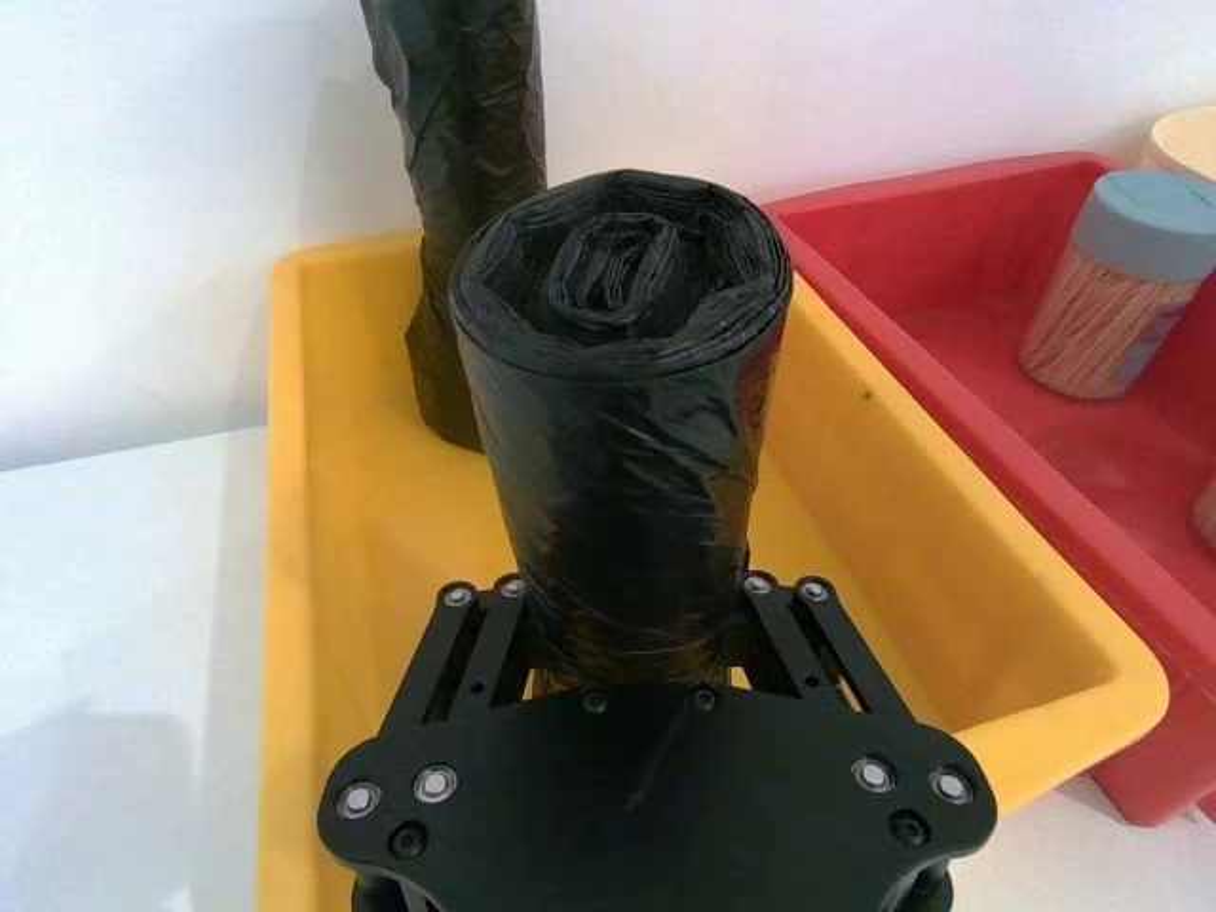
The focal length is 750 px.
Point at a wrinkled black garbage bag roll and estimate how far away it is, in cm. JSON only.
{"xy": [629, 379], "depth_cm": 8.7}
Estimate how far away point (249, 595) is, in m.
0.252
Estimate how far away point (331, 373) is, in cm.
28.8
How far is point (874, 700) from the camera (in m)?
0.123
